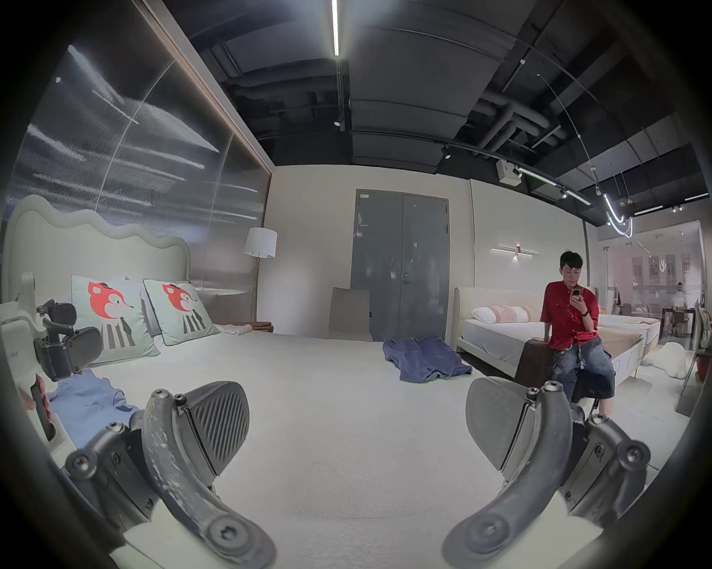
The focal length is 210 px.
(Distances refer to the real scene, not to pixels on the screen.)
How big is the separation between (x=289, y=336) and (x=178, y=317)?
2.288 ft

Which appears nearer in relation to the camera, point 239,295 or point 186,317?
point 186,317

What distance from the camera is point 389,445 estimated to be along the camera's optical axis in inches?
14.36

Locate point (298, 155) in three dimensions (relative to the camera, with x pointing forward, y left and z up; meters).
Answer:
(2.984, 0.950, 2.150)

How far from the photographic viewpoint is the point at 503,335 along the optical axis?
5.597ft

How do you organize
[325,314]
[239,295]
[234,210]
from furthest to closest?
1. [325,314]
2. [239,295]
3. [234,210]

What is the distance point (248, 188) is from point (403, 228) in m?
2.252

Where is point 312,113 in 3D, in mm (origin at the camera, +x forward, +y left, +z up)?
(2739, 724, 2888)

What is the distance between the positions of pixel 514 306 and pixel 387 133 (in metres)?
3.055

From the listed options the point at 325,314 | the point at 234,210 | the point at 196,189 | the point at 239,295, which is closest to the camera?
the point at 196,189

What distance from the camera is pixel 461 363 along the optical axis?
806 mm

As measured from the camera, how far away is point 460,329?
2694 millimetres

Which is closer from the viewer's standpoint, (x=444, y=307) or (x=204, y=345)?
(x=204, y=345)

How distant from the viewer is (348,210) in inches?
116.41

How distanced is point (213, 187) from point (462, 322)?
3.450 m

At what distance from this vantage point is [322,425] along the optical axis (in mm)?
431

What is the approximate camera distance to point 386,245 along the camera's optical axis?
9.687 ft

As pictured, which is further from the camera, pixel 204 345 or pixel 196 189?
pixel 196 189

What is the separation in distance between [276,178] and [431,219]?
8.288 feet

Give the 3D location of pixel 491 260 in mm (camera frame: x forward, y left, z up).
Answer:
(2918, -2175, 388)

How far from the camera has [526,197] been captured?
9.707 feet

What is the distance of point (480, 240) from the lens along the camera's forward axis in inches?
115.34

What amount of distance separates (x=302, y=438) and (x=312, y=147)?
12.293ft
